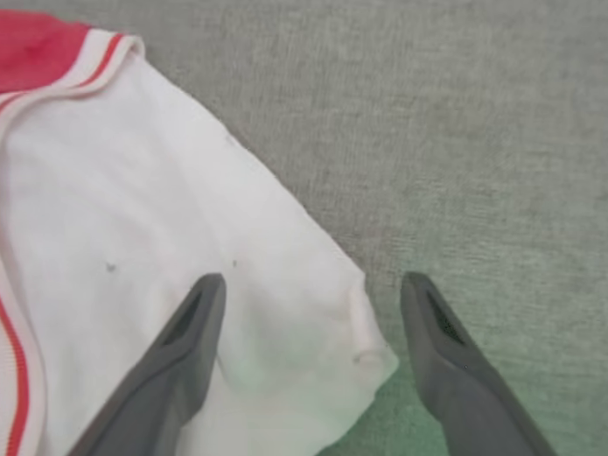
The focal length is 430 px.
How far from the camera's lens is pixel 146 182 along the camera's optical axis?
11.5cm

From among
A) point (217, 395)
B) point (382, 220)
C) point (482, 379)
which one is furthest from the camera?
point (382, 220)

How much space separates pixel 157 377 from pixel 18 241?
2.46 inches

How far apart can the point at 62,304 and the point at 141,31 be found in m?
0.10

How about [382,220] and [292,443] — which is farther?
[382,220]

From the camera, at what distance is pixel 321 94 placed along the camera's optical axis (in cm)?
13.8

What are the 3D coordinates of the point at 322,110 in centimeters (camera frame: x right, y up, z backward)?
(0.6, 3.7, -13.6)

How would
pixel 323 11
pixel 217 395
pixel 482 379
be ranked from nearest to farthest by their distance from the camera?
pixel 482 379, pixel 217 395, pixel 323 11

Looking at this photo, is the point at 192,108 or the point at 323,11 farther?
the point at 323,11

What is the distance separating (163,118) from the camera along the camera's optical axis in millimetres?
122

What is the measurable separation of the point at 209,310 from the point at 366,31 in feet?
0.35

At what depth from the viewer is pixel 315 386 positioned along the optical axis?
0.11m

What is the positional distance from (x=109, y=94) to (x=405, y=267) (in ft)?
0.32

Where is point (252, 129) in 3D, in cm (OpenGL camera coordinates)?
(-1.6, 3.1, -13.5)

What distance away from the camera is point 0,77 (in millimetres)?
117

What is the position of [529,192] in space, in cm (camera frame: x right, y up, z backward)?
(6.5, 1.0, -12.6)

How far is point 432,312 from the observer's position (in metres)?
0.09

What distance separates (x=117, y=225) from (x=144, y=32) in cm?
7.7

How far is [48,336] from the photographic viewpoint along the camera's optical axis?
0.350ft

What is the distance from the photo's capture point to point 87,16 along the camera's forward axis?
0.15 m

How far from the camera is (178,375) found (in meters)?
0.08

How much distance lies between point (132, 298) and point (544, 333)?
107 mm
